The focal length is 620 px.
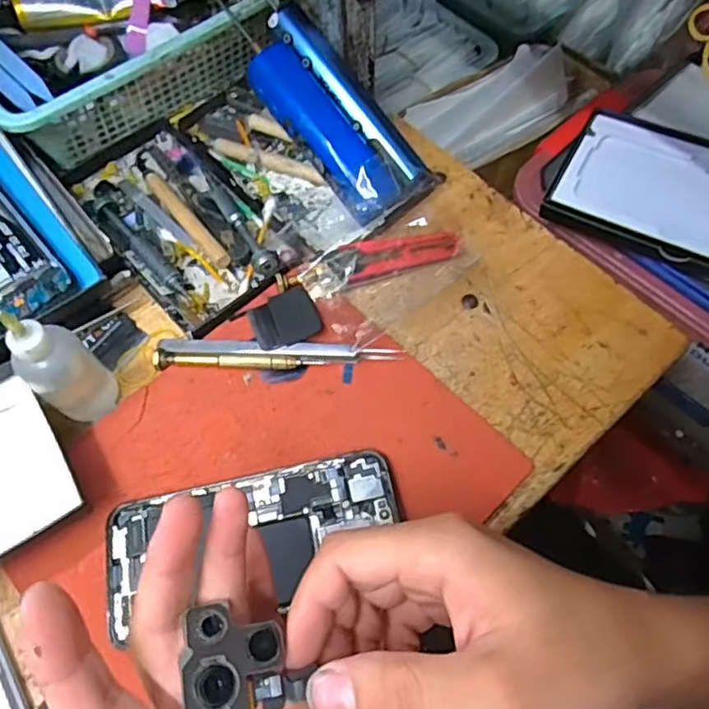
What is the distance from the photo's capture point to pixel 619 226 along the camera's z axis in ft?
1.409

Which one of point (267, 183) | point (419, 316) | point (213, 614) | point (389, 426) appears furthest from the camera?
point (267, 183)

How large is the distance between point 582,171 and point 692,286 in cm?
11.2

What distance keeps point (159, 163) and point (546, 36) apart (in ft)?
1.352

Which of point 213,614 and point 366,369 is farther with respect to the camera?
point 366,369

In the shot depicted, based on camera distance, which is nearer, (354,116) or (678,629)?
(678,629)

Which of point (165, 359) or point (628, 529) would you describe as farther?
point (628, 529)

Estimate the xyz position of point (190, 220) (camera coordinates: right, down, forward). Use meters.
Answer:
(-0.115, -0.095, 0.437)

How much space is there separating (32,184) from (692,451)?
57.1 cm

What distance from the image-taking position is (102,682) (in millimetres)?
199

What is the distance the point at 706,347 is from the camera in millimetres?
448

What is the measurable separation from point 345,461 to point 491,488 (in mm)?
86

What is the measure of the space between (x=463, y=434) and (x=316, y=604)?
16.4 centimetres

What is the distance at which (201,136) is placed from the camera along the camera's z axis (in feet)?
1.570

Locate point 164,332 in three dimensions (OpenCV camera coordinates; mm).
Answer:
(-125, -14, 410)

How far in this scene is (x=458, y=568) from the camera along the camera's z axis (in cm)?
22.3

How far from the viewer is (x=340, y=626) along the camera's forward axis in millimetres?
252

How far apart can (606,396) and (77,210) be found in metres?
0.365

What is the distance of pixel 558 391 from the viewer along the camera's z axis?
1.265 ft

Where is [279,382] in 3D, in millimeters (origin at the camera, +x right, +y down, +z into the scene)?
(-47, 18, 388)

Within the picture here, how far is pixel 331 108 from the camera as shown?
0.423 m

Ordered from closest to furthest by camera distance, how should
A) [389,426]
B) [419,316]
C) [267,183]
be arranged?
1. [389,426]
2. [419,316]
3. [267,183]

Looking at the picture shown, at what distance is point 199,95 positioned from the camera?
0.486 meters
